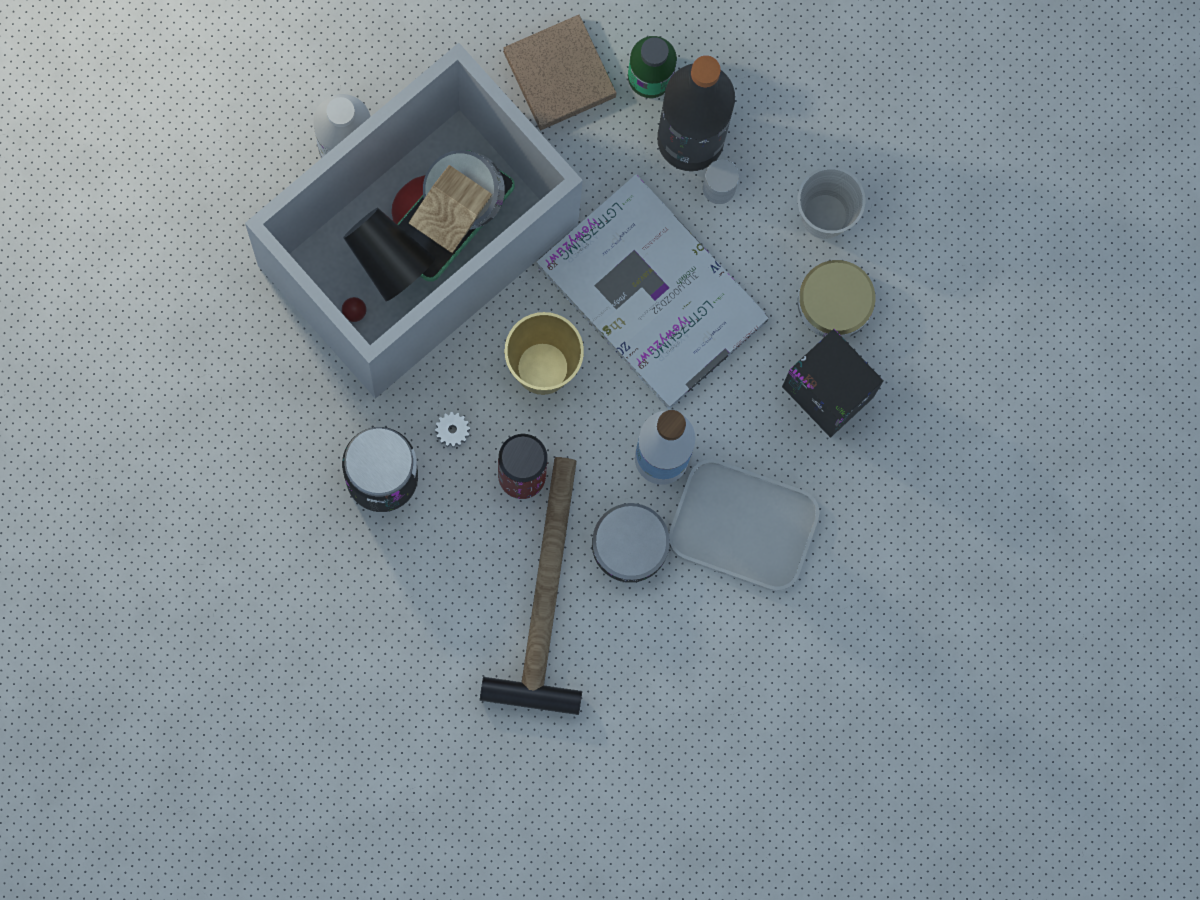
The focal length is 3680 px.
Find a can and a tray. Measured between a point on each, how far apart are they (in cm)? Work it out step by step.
Can: pixel (836, 298), depth: about 408.5 cm
Tray: pixel (744, 525), depth: about 407.5 cm
Difference in the image plane: about 27.2 cm
Depth difference = 408.5 - 407.5 = 1.0 cm
Total distance = sqrt(difference in the image plane^2 + depth difference^2) = sqrt(27.2^2 + 1.0^2) = 27.2 cm
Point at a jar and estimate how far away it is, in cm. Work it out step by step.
Pixel: (380, 469)
Edges: (343, 469), (417, 469)
Size in the image = 417 - 343 = 74 px
Real size: about 7.9 cm
Distance from the camera = focal length * real size / size in the image = 3680 * 7.9 / 74 = 392.9 cm
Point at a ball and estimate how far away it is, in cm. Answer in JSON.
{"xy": [354, 309], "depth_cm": 407.2}
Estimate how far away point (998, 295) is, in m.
4.127
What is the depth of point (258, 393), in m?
4.085
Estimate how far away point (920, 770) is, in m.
4.041
